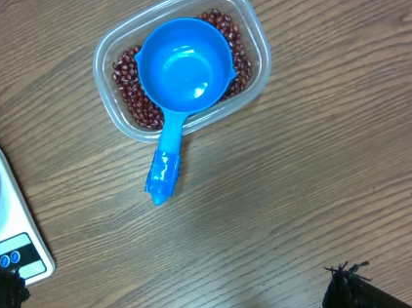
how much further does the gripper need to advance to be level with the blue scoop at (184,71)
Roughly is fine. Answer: Approximately 27 centimeters.
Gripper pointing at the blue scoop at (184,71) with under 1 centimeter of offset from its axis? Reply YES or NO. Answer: NO.
